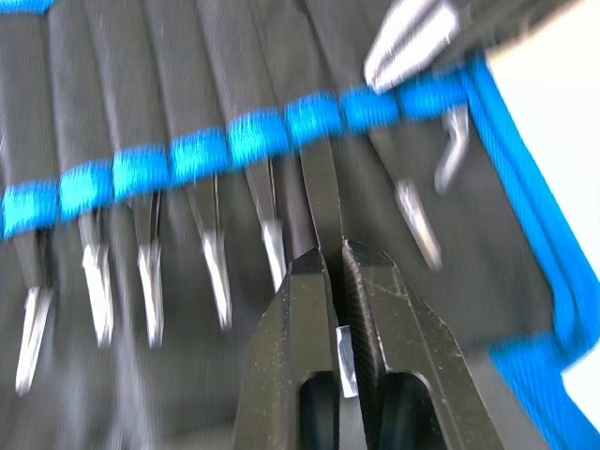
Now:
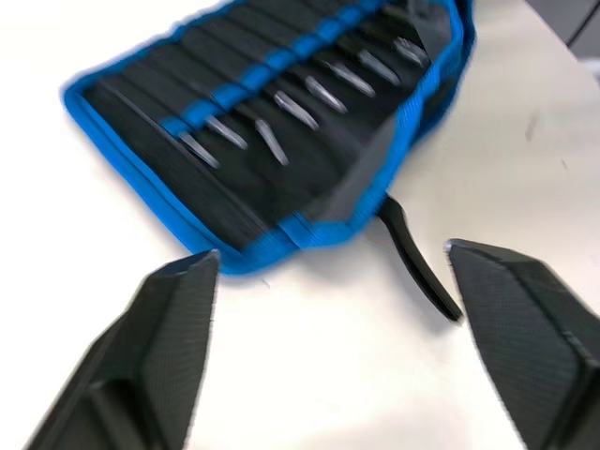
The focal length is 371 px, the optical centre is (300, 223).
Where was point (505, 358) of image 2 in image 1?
on the gripper
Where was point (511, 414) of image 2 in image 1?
on the gripper
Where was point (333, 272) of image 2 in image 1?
out of view
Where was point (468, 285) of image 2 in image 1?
on the gripper
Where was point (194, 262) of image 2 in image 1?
on the gripper
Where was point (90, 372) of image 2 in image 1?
on the gripper
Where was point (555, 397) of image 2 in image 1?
on the gripper
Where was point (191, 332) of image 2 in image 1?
on the gripper
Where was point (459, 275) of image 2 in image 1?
on the gripper
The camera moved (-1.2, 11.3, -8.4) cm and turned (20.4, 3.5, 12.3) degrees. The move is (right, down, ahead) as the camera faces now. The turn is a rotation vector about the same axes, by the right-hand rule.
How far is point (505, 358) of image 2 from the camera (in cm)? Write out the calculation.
In image 1: it moves with the camera, so can't triangulate
Depth: about 7.4 cm
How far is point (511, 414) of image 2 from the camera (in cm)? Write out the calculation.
In image 1: it moves with the camera, so can't triangulate
Depth: about 7.2 cm
